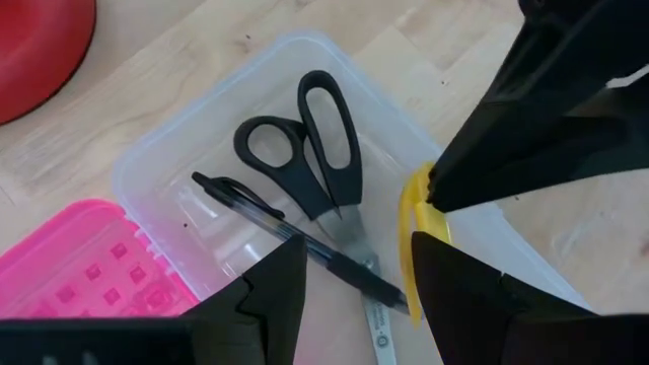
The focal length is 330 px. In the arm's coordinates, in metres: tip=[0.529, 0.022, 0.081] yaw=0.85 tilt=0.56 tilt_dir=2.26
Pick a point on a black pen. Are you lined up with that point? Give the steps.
Black pen: at (221, 188)
Where the gripper would land: (333, 248)
Error right in the picture ≈ -0.061 m
Error up in the picture ≈ 0.032 m
Picture right, in the arm's axes = (cos(yaw), sin(yaw)) = (cos(0.85), sin(0.85)) = (0.660, 0.751)
Picture up, in the arm's axes = (-sin(yaw), cos(yaw)) = (-0.751, 0.660)
Move = error right × picture right + error up × picture up = -0.061 × (0.660, 0.751) + 0.032 × (-0.751, 0.660) = (-0.064, -0.025) m
New position = tip + move = (0.529, 0.022) + (-0.064, -0.025) = (0.465, -0.003) m
Length of the move = √((-0.064)² + (-0.025)²) = 0.069 m
Lined up (within 0.02 m)? 0.069 ≥ 0.02, so no
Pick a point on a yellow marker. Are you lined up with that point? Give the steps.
Yellow marker: at (431, 223)
Where the gripper would land: (333, 248)
Error right in the picture ≈ 0.024 m
Error up in the picture ≈ 0.006 m
Picture right, in the arm's axes = (cos(yaw), sin(yaw)) = (cos(0.85), sin(0.85)) = (0.660, 0.751)
Picture up, in the arm's axes = (-sin(yaw), cos(yaw)) = (-0.751, 0.660)
Move = error right × picture right + error up × picture up = 0.024 × (0.660, 0.751) + 0.006 × (-0.751, 0.660) = (0.011, 0.022) m
New position = tip + move = (0.529, 0.022) + (0.011, 0.022) = (0.540, 0.044) m
Length of the move = √(0.011² + 0.022²) = 0.025 m
Lined up (within 0.02 m)? 0.025 ≥ 0.02, so no
